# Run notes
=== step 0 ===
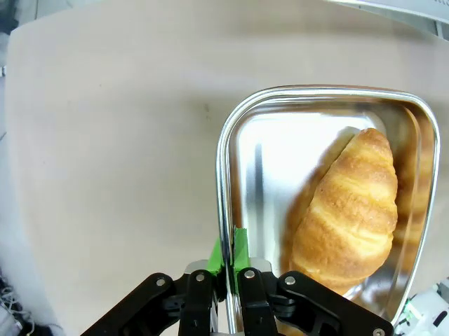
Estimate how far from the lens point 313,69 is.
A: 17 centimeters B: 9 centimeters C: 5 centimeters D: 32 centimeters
D: 32 centimeters
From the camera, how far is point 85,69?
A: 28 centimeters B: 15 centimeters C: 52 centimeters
A: 28 centimeters
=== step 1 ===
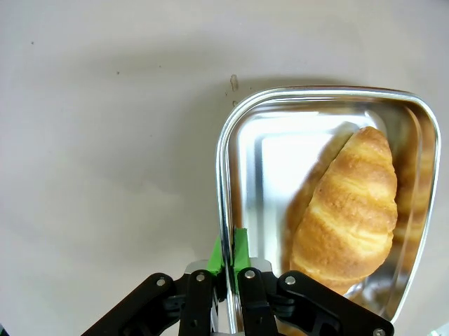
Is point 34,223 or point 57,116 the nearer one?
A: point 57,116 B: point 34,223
A: point 57,116
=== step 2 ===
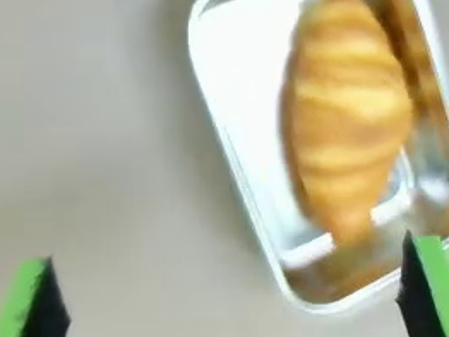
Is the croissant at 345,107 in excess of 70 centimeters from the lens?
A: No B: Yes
A: No
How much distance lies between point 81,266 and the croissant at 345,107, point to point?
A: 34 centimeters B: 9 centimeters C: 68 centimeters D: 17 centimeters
D: 17 centimeters
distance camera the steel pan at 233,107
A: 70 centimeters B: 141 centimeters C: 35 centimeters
C: 35 centimeters
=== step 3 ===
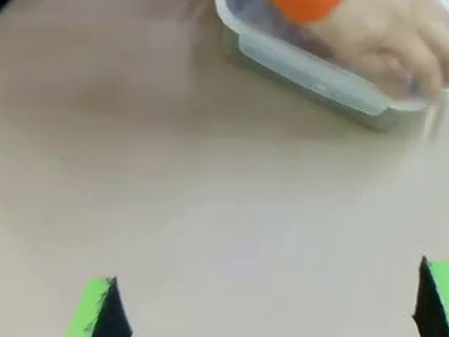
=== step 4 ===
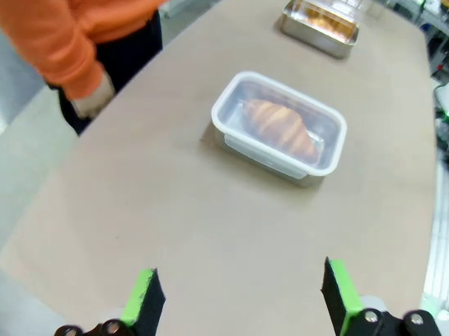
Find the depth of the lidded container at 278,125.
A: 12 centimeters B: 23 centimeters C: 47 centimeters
C: 47 centimeters
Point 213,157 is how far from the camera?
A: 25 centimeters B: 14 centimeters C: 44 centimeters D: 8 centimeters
C: 44 centimeters
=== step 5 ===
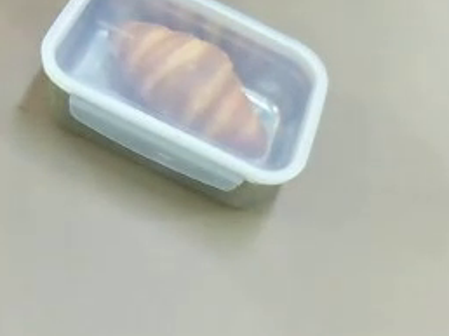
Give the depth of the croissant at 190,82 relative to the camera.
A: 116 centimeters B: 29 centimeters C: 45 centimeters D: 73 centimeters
C: 45 centimeters
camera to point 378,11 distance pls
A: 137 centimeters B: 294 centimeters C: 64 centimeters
C: 64 centimeters
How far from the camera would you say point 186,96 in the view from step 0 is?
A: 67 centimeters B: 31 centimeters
B: 31 centimeters
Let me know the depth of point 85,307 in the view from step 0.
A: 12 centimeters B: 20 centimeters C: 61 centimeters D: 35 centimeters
D: 35 centimeters
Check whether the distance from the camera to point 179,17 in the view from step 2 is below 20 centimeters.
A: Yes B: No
B: No
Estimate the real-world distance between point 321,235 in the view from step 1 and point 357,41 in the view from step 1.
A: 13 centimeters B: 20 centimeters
A: 13 centimeters
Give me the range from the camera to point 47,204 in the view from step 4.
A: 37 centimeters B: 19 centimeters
A: 37 centimeters
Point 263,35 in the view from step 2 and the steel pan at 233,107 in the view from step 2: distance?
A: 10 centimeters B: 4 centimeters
B: 4 centimeters
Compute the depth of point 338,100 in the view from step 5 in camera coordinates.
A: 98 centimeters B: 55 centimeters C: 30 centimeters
B: 55 centimeters
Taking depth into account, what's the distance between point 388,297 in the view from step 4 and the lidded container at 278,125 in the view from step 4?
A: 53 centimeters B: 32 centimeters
B: 32 centimeters
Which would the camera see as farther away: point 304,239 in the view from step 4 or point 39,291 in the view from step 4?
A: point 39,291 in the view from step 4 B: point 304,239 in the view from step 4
B: point 304,239 in the view from step 4
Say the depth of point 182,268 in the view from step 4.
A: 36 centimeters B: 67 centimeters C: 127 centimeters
A: 36 centimeters
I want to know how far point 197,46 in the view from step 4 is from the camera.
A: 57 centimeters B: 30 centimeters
A: 57 centimeters
